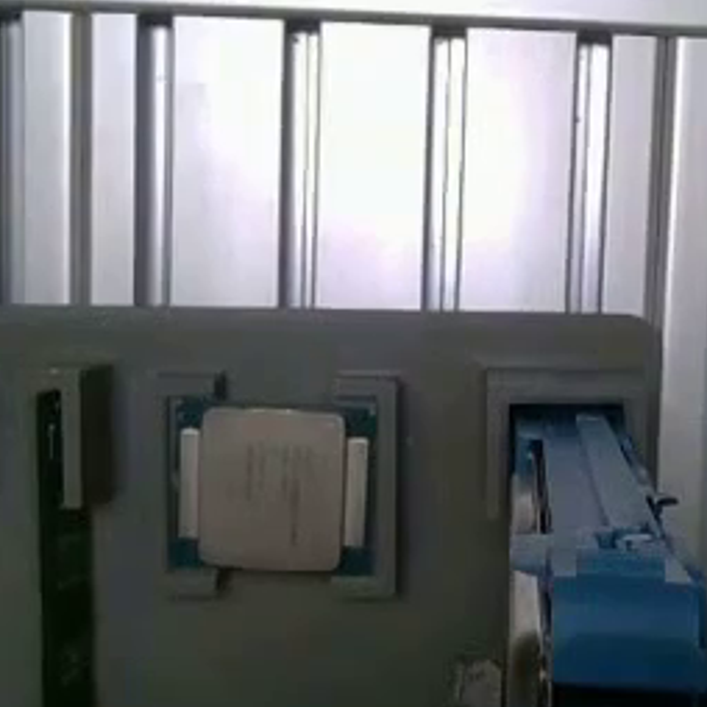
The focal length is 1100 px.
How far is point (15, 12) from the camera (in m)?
0.293
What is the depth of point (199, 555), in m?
0.289
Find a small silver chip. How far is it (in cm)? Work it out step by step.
Pixel: (271, 460)
Opposite edges: (268, 570), (274, 409)
Span in the image = √((274 - 268)² + (570 - 409)²) = 161 px
Real span ≈ 4.3 cm
Depth = focal length · real span / span in the image = 1100 · 4.3 / 161 = 29.4 cm
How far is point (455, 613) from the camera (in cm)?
30.1
